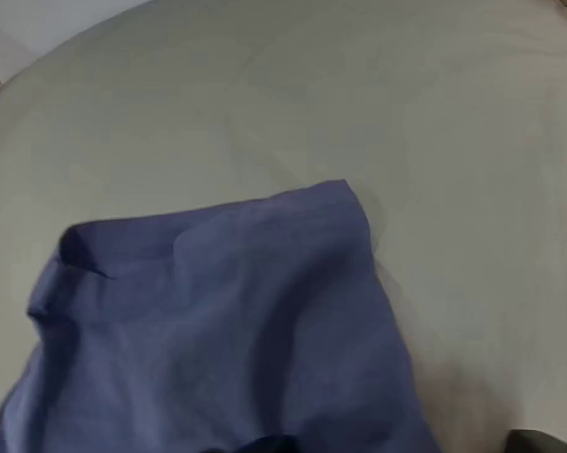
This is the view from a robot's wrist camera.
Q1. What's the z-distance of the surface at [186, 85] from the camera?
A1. 287 mm

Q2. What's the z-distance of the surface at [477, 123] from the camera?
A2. 177 mm

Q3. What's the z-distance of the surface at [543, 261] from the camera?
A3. 115 mm

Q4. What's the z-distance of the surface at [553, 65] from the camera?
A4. 213 mm

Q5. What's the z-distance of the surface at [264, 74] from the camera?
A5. 262 mm

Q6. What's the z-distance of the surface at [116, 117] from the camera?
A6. 291 mm

